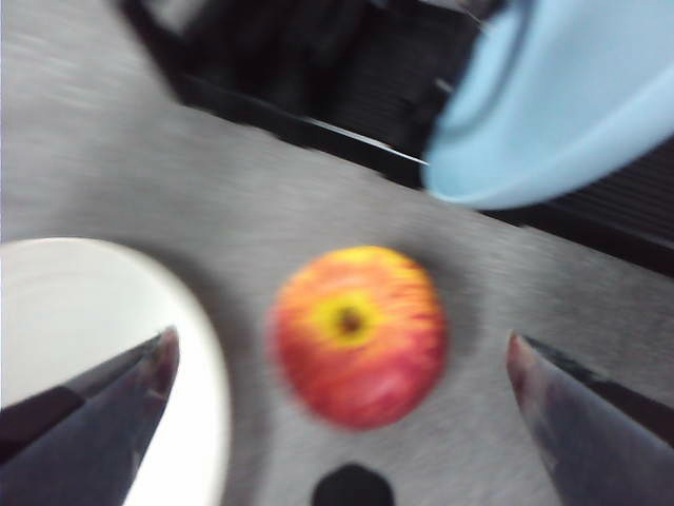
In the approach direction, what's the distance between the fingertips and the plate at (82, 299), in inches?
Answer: 4.4 in
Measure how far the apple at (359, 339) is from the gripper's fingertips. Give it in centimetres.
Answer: 3.5 cm
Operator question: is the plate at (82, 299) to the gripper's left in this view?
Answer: Yes
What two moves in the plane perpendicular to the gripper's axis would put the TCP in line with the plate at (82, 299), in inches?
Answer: 5.5 in left, then 1.7 in down
